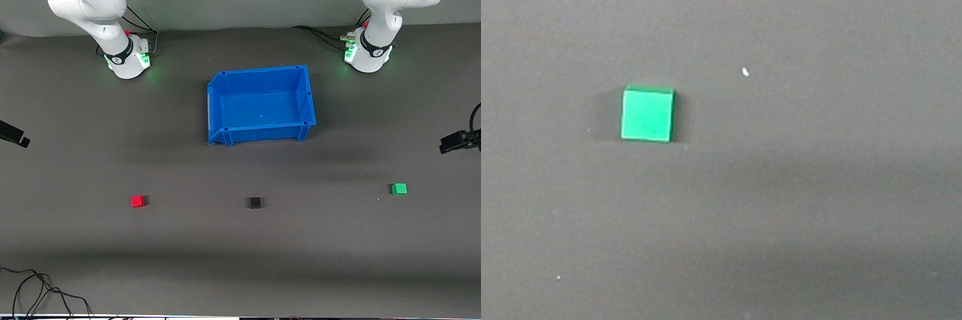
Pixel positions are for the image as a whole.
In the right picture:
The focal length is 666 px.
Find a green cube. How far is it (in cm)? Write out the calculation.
Pixel: (647, 115)
Endpoints: (623, 113), (674, 116)
Apparent size = sqrt((674 - 623)^2 + (116 - 113)^2) = 51 px
True size: about 3.8 cm
Distance from the camera = focal length * true size / apparent size = 666 * 3.8 / 51 = 49.6 cm
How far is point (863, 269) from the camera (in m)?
0.539
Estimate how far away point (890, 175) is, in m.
0.522
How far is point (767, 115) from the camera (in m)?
0.511
